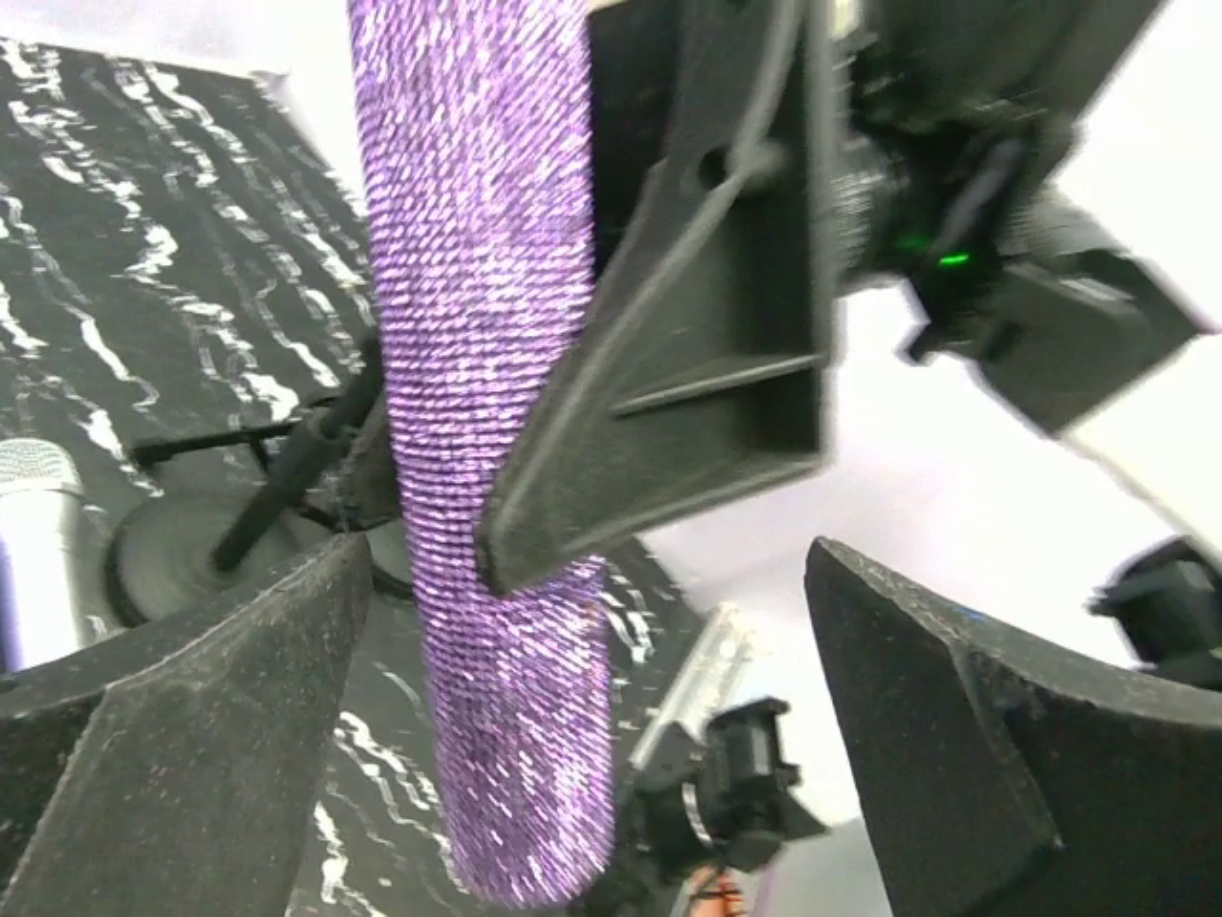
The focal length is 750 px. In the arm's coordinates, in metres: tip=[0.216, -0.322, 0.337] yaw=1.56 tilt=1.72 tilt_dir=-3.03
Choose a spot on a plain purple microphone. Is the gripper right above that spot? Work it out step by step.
Plain purple microphone: pixel (472, 86)
Spot straight below the gripper: (587, 555)
Gap right in the picture ≈ -0.066 m
Gap up in the picture ≈ 0.023 m
Picture right, in the arm's axes = (cos(yaw), sin(yaw)) = (cos(1.56), sin(1.56)) = (0.011, 1.000)
Picture up, in the arm's axes = (-sin(yaw), cos(yaw)) = (-1.000, 0.011)
Move = gap right × picture right + gap up × picture up = -0.066 × (0.011, 1.000) + 0.023 × (-1.000, 0.011) = (-0.024, -0.066) m
Target = tip + move = (0.216, -0.322) + (-0.024, -0.066) = (0.192, -0.388) m
Distance to move = √((-0.024)² + (-0.066)²) = 0.070 m
Lined up (within 0.02 m)? 0.070 ≥ 0.02, so no
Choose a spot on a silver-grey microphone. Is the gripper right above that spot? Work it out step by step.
Silver-grey microphone: pixel (44, 629)
Spot straight below the gripper: (587, 555)
Gap right in the picture ≈ -0.081 m
Gap up in the picture ≈ 0.107 m, ignoring height (the point only appears below the landing spot because of the viewpoint)
Picture right, in the arm's axes = (cos(yaw), sin(yaw)) = (cos(1.56), sin(1.56)) = (0.011, 1.000)
Picture up, in the arm's axes = (-sin(yaw), cos(yaw)) = (-1.000, 0.011)
Move = gap right × picture right + gap up × picture up = -0.081 × (0.011, 1.000) + 0.107 × (-1.000, 0.011) = (-0.108, -0.080) m
Target = tip + move = (0.216, -0.322) + (-0.108, -0.080) = (0.108, -0.402) m
Distance to move = √((-0.108)² + (-0.080)²) = 0.134 m
Lined up (within 0.02 m)? 0.134 ≥ 0.02, so no
